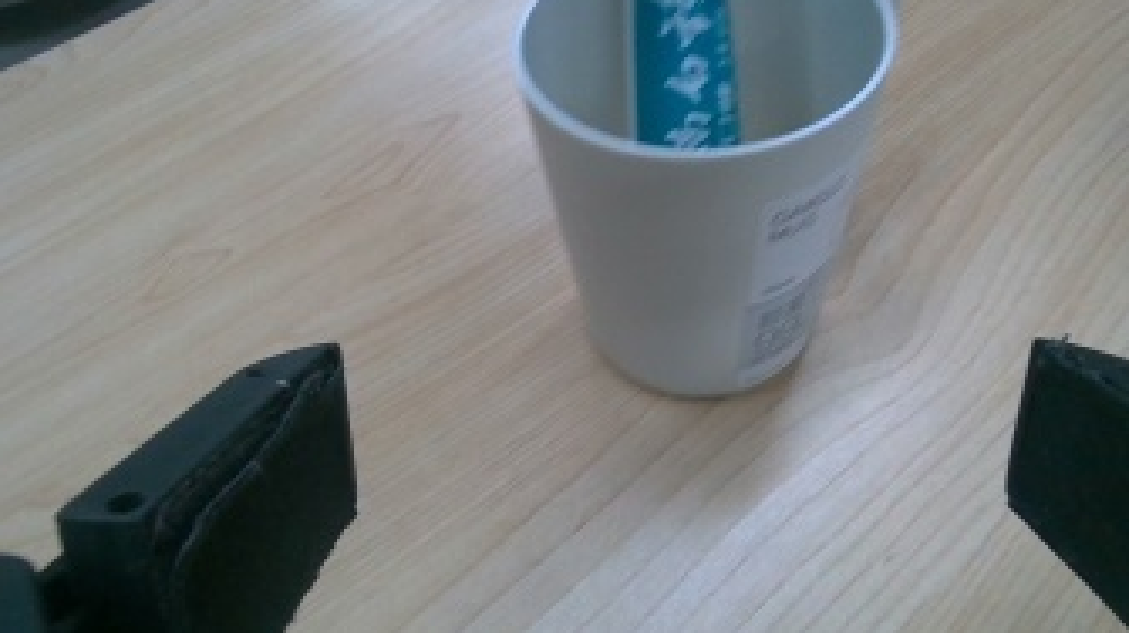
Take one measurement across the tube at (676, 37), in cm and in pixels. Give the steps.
True span ≈ 2.0 cm
Endpoints: (631, 37), (729, 37)
Apparent span = 729 - 631 = 98 px
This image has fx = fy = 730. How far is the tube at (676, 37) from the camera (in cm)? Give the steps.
Depth = focal length · true span / apparent span = 730 · 2.0 / 98 = 14.9 cm
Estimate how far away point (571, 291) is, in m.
0.236
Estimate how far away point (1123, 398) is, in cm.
7.5
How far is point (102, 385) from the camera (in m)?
0.233
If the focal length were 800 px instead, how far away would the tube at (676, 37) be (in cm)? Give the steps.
Depth = focal length · true span / apparent span = 800 · 2.0 / 98 = 16.3 cm
